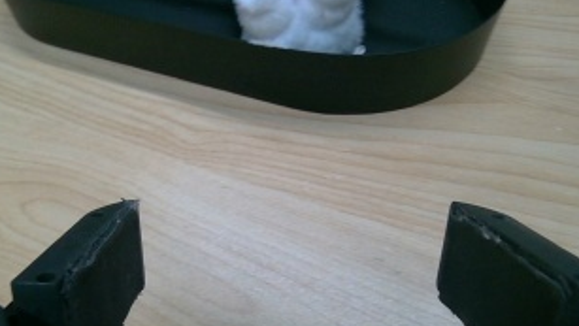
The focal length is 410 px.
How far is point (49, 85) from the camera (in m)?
0.21
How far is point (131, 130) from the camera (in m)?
0.19
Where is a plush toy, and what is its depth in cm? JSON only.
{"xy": [295, 17], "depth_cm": 18.7}
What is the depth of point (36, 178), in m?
0.17
